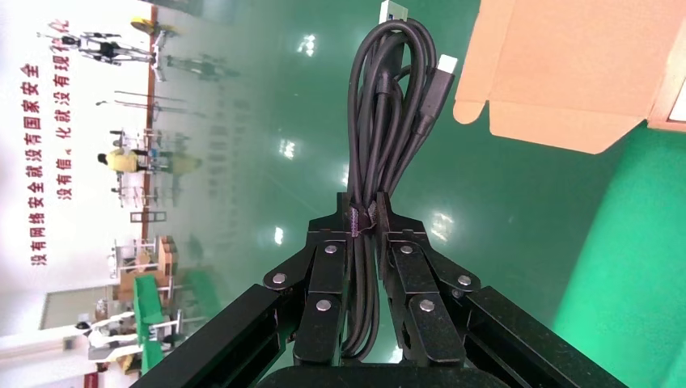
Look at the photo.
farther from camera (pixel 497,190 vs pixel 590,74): pixel 497,190
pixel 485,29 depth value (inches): 19
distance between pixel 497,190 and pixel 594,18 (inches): 9
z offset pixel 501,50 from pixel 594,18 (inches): 3
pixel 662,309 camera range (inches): 14
